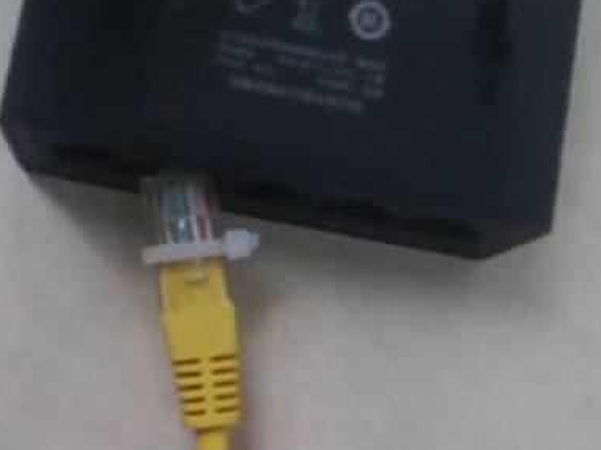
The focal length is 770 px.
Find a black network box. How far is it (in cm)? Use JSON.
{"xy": [389, 117], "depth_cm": 11.4}
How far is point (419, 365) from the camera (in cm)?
13.7
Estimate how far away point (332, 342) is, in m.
0.136
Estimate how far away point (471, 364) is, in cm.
13.8
